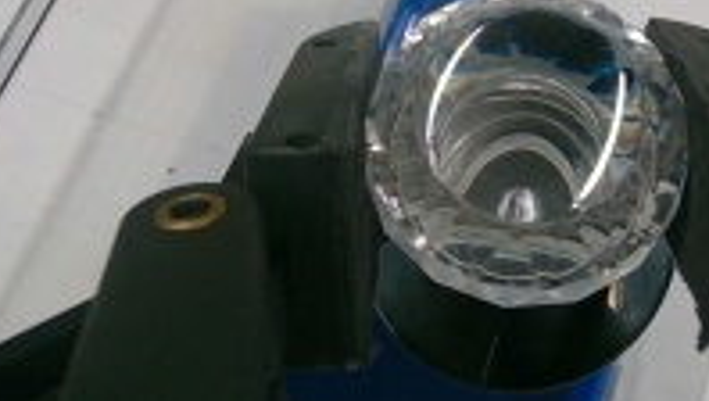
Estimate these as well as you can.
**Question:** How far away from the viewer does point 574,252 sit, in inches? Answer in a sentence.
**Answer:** Measured from the camera, point 574,252 is 3.6 inches away.

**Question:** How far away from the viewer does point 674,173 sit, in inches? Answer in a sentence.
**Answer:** Measured from the camera, point 674,173 is 3.5 inches away.

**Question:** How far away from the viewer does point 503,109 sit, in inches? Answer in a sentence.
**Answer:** Measured from the camera, point 503,109 is 4.0 inches away.

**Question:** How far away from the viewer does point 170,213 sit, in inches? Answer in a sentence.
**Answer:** Measured from the camera, point 170,213 is 3.2 inches away.

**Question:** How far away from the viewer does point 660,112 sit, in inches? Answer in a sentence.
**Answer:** Measured from the camera, point 660,112 is 3.6 inches away.

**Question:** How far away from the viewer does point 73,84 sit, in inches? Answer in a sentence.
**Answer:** Measured from the camera, point 73,84 is 9.5 inches away.

